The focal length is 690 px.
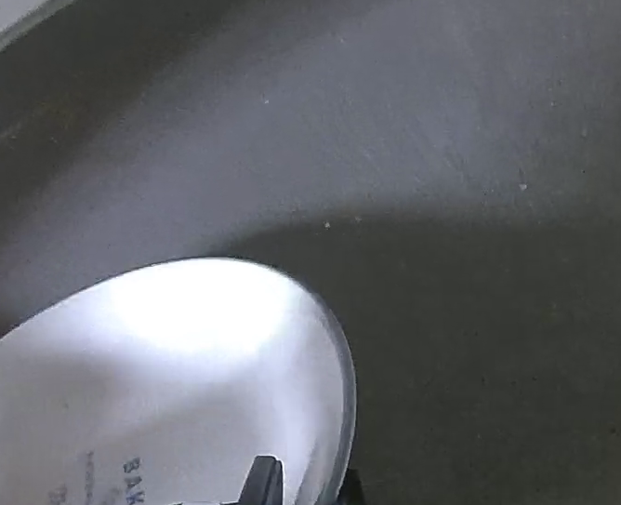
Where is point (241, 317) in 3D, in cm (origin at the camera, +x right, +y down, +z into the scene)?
(-1.8, 1.7, 18.2)

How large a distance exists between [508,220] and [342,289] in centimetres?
5.8

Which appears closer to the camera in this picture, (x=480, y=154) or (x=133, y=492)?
(x=133, y=492)

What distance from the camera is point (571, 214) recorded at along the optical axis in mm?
205

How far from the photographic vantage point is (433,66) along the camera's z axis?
259 mm

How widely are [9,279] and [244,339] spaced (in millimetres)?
178

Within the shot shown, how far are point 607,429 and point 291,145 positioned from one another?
15.9 centimetres

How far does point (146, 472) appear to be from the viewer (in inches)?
7.10

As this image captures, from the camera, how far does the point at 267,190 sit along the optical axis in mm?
262

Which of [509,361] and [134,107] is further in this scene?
[134,107]

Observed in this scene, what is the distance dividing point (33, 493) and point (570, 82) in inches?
8.83

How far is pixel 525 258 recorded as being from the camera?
0.205 metres

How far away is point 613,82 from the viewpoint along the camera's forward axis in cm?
22.2

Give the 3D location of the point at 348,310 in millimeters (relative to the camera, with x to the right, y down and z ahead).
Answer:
(12, 18, 222)

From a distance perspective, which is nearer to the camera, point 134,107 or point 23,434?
point 23,434

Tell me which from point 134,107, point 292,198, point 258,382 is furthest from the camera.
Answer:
point 134,107

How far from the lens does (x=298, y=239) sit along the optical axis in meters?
0.244

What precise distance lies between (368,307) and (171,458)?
0.079 m

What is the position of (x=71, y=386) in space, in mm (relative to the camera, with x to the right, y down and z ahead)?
(-73, 40, 200)

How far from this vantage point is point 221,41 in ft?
1.061

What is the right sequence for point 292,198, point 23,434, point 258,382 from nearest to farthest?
point 258,382 < point 23,434 < point 292,198

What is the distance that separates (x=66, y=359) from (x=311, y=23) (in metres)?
0.185

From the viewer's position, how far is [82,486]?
0.186 m
